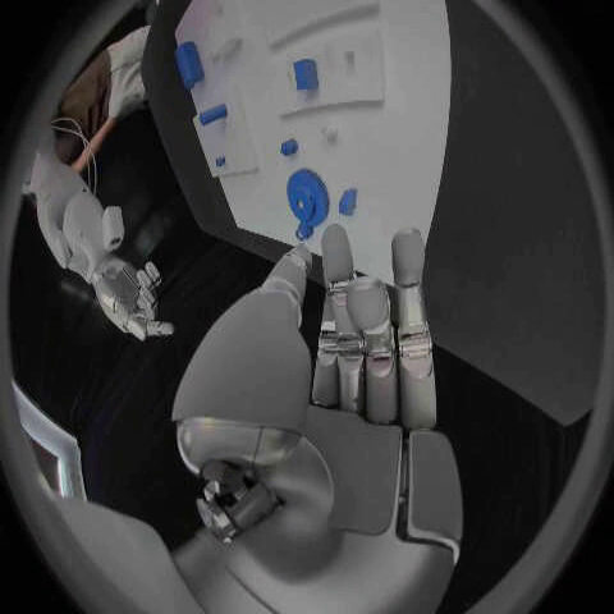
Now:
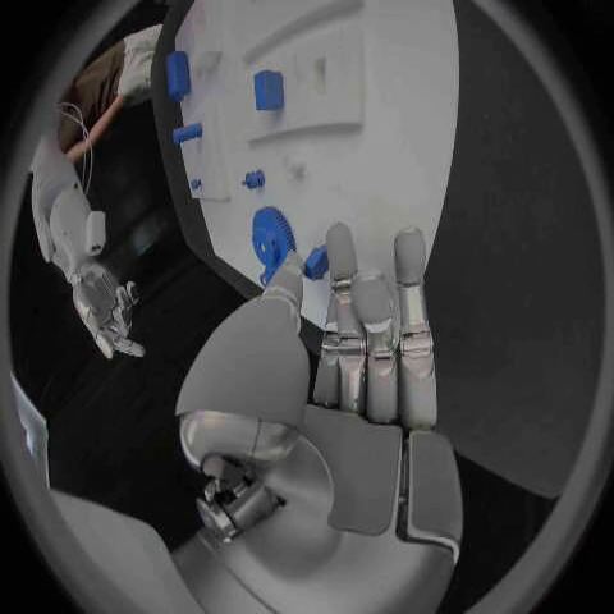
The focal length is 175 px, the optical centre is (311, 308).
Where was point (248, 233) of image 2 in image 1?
[282, 195]
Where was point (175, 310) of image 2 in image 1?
[193, 296]
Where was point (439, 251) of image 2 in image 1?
[445, 189]
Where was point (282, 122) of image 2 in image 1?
[315, 98]
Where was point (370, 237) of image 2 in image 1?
[393, 183]
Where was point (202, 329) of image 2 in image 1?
[223, 308]
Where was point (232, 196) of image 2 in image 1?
[260, 166]
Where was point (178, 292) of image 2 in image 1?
[193, 279]
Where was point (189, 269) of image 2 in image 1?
[201, 255]
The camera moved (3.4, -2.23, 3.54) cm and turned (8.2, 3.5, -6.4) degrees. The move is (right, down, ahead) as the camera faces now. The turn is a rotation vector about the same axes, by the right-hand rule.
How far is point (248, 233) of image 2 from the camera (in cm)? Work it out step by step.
In image 1: (282, 195)
Lens distortion: too large to triangulate
Depth by eye ≈ 21.6 cm
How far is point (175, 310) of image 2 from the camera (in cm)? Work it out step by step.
In image 1: (193, 296)
Lens distortion: too large to triangulate
Depth by eye ≈ 92.5 cm
